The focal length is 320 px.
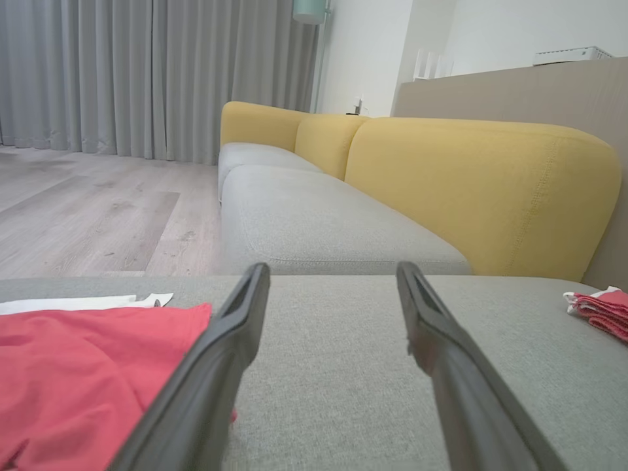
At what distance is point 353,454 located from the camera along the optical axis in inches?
7.83

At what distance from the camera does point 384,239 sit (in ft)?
2.38

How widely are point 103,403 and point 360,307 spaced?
26.2 centimetres

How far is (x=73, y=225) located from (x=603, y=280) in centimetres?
193.9

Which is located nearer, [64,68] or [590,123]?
[590,123]

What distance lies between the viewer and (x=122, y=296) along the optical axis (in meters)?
0.33

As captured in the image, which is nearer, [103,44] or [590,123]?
[590,123]

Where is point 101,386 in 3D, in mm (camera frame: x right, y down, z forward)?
(-129, 92, 193)

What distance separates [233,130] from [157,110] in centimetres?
105.3

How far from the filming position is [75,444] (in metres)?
0.16

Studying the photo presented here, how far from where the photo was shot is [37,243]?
4.057 ft

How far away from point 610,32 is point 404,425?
149.7 centimetres

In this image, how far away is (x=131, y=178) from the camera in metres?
2.40

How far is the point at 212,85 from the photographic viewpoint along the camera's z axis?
3237mm

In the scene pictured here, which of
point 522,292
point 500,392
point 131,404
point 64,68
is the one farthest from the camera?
point 64,68

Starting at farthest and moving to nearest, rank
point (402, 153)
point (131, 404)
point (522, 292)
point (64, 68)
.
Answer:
point (64, 68) → point (402, 153) → point (522, 292) → point (131, 404)

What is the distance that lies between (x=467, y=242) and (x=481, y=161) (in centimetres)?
21.5

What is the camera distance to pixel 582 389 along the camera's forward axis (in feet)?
0.91

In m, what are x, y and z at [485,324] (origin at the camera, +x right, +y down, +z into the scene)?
(0.208, 0.108, 0.368)

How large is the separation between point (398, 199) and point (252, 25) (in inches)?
113.89

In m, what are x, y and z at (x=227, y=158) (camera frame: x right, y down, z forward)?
(-0.492, -0.438, 1.872)

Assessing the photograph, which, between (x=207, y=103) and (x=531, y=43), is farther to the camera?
(x=207, y=103)

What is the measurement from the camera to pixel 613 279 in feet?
2.43
